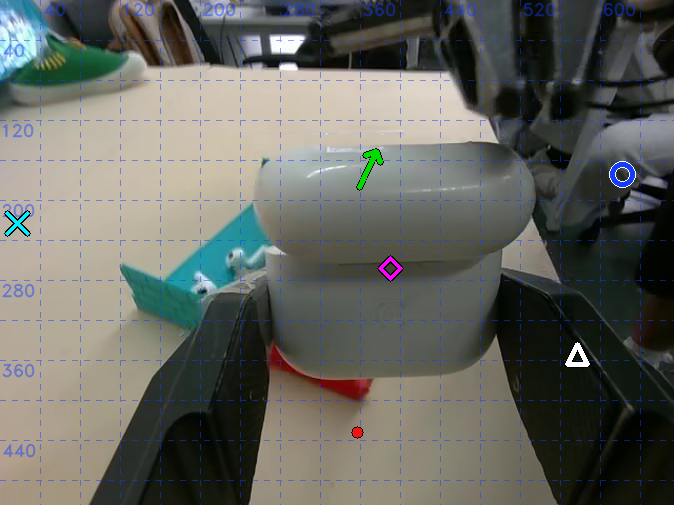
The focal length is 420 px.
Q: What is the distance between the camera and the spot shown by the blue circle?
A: Depth: 48.5 in.
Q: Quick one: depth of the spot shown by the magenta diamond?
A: Its depth is about 3.3 in.
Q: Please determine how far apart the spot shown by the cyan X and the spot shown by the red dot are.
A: Best guess: 12.8 in.
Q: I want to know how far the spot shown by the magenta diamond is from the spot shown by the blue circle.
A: approx 57.2 in
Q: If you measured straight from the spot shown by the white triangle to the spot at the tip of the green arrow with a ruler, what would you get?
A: Just about 1.9 in.
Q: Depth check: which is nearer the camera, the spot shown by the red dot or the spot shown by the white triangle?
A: That would be the spot shown by the white triangle.
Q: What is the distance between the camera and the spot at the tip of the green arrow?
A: 3.0 in or so.
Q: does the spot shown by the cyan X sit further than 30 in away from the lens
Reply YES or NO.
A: NO
